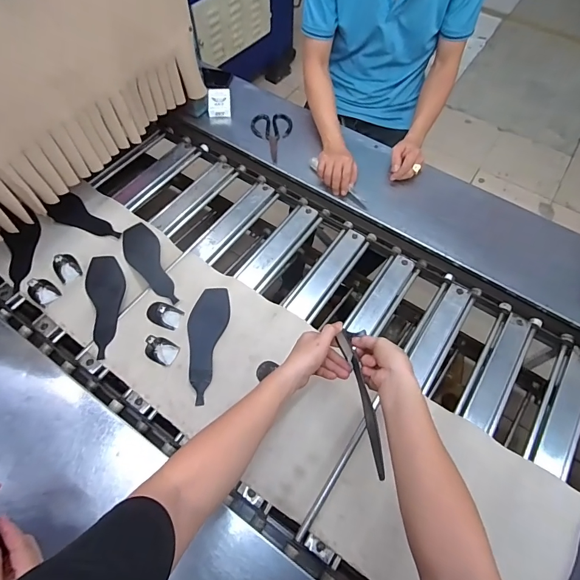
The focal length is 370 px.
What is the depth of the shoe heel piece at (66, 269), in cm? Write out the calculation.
Opposite edges: (57, 254), (73, 280)
Actual size ≈ 6.8 cm
Size in the image = √((73 - 57)² + (280 - 254)²) = 31 px
Distance = focal length × actual size / size in the image = 370 × 6.8 / 31 = 81.2 cm
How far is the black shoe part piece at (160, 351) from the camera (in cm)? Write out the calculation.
Opposite edges: (145, 341), (176, 357)
Actual size ≈ 6.8 cm
Size in the image = √((176 - 145)² + (357 - 341)²) = 35 px
Distance = focal length × actual size / size in the image = 370 × 6.8 / 35 = 71.9 cm
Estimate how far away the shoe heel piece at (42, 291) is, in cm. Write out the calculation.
Opposite edges: (30, 279), (53, 302)
Actual size ≈ 6.9 cm
Size in the image = √((53 - 30)² + (302 - 279)²) = 33 px
Distance = focal length × actual size / size in the image = 370 × 6.9 / 33 = 77.4 cm
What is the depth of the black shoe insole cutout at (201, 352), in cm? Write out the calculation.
Opposite edges: (228, 292), (195, 404)
Actual size ≈ 23.5 cm
Size in the image = √((228 - 195)² + (404 - 292)²) = 117 px
Distance = focal length × actual size / size in the image = 370 × 23.5 / 117 = 74.3 cm
